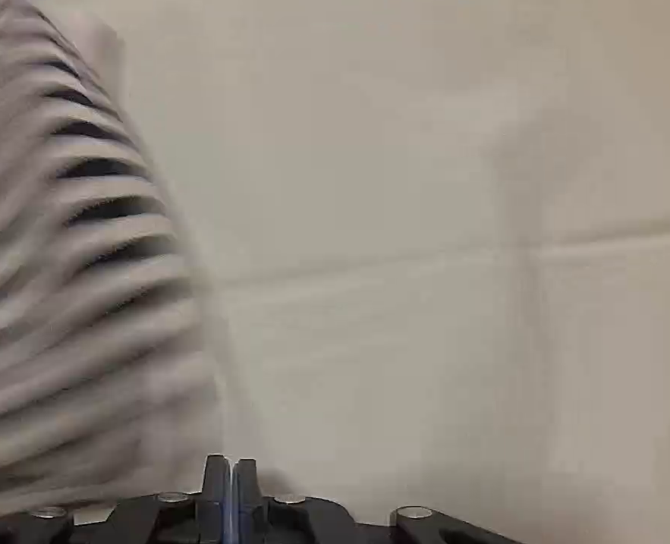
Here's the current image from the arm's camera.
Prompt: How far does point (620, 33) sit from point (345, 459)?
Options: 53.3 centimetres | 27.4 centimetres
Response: 27.4 centimetres

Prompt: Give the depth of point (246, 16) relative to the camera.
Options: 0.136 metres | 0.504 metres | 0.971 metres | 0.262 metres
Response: 0.262 metres

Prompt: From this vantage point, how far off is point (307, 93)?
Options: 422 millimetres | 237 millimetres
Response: 237 millimetres

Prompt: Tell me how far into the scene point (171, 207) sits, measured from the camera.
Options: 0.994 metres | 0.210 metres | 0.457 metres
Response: 0.210 metres

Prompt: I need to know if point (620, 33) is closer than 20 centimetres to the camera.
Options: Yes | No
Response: No

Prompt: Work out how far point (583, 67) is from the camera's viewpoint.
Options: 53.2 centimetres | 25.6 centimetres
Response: 25.6 centimetres

